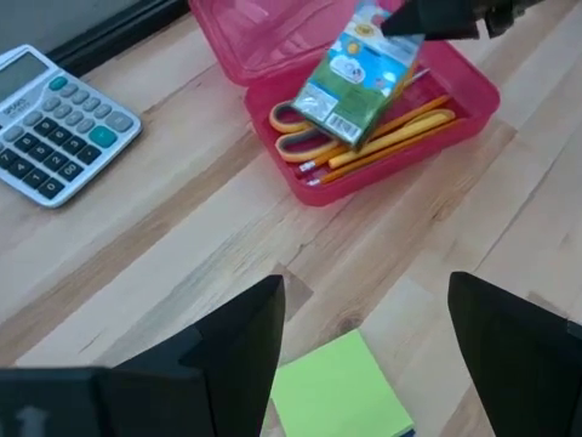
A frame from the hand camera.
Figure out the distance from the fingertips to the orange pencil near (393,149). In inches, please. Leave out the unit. 11.4
